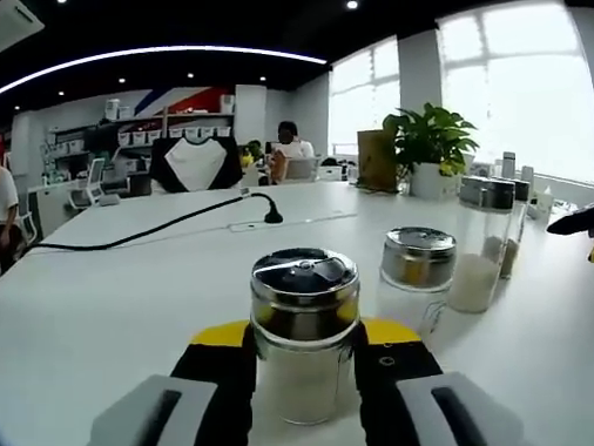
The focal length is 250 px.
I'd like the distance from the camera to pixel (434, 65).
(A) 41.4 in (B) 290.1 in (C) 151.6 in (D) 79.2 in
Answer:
D
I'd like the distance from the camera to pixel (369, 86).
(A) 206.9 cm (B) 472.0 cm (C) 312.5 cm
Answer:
C
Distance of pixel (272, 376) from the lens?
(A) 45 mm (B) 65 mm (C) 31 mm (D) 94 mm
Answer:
D
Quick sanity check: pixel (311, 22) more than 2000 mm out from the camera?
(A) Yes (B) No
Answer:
A
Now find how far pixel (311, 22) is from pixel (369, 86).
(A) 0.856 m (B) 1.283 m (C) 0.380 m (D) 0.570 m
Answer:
B
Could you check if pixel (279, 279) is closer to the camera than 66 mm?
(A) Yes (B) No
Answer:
B
